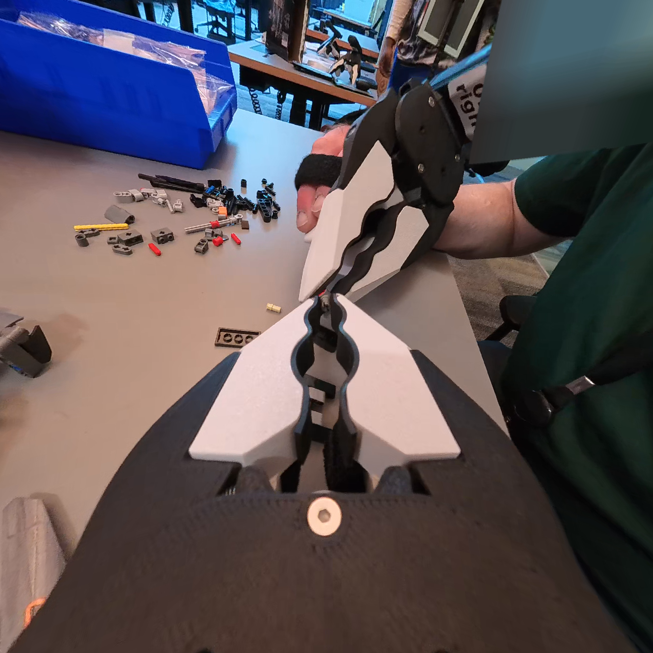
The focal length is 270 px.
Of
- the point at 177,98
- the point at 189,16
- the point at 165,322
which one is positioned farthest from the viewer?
the point at 189,16

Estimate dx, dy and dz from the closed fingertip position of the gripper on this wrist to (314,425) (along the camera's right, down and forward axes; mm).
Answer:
(-7, 77, 19)

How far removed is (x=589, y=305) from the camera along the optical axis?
222 millimetres

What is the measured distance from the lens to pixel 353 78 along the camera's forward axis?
1395mm

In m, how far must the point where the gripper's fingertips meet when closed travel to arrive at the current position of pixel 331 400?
0.08

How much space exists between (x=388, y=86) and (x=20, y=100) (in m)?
1.70

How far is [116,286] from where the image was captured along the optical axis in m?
0.22

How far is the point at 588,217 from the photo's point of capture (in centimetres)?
28.0

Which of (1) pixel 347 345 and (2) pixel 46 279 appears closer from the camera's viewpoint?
(1) pixel 347 345

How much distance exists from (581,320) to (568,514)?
15.3cm

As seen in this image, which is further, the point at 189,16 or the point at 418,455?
the point at 189,16

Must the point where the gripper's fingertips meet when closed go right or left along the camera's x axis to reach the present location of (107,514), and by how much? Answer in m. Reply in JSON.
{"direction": "left", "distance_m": 0.042}

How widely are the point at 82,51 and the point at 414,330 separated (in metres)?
0.42

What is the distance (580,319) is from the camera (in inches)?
8.95

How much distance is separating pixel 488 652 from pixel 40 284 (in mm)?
296

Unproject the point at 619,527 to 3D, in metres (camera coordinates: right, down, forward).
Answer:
(0.193, 0.132, 0.181)

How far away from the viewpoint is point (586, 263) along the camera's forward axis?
240mm

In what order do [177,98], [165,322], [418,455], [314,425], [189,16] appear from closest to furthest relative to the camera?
[418,455], [314,425], [165,322], [177,98], [189,16]

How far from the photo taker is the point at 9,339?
0.469 ft

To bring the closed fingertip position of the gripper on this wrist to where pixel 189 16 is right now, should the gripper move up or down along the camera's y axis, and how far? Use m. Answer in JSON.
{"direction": "up", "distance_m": 1.183}

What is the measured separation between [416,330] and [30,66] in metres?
0.46

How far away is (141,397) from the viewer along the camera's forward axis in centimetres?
16.9

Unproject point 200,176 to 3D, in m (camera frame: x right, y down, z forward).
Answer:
(-0.162, -0.193, 0.352)

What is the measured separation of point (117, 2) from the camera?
5.178ft

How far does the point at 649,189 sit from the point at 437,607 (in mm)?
320

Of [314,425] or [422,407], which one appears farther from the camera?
[314,425]

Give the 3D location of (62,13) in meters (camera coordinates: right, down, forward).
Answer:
(-0.360, -0.427, 0.374)
